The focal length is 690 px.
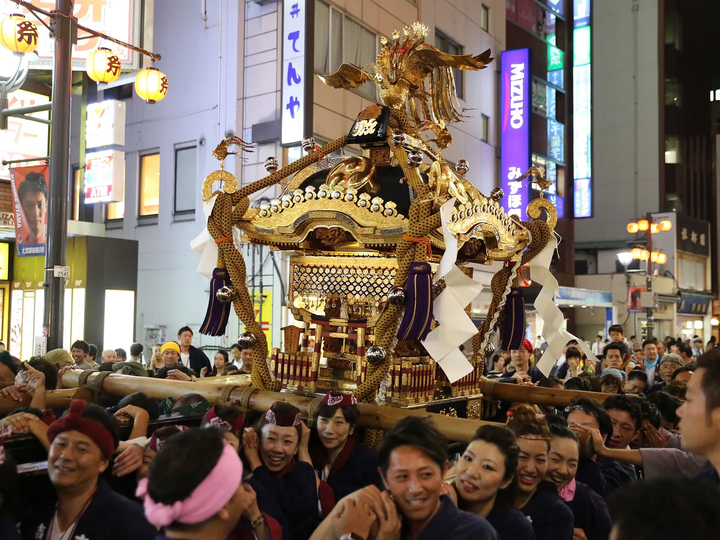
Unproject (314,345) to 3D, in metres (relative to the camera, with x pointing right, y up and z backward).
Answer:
(-0.33, -0.55, -5.06)

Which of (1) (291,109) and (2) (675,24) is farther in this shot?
(2) (675,24)

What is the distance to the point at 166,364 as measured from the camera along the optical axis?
7770 mm

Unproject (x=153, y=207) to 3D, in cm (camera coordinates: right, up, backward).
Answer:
(-440, 134, -1475)

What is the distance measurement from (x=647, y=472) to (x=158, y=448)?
7.38ft

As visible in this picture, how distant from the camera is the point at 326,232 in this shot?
520cm

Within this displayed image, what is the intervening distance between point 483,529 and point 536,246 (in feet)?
11.7

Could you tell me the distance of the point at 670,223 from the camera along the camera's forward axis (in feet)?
78.3

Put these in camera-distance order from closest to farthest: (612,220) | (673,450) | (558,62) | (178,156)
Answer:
1. (673,450)
2. (178,156)
3. (558,62)
4. (612,220)

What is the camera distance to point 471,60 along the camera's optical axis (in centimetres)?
476

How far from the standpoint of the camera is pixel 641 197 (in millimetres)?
27850

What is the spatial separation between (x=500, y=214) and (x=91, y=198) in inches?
317

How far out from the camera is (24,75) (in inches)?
359

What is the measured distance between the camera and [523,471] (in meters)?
2.96

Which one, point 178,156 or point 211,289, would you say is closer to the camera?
point 211,289

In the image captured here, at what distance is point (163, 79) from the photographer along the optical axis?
917cm

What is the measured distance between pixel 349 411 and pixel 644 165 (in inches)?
1074

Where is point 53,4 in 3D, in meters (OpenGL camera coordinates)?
(-4.47, 3.88, -10.11)

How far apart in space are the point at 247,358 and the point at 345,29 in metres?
8.39

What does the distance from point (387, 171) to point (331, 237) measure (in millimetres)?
692

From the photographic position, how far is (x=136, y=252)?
12.4 m

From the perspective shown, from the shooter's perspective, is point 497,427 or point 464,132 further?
point 464,132

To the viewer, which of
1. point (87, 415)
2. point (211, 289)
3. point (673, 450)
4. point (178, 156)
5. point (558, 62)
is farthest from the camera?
point (558, 62)
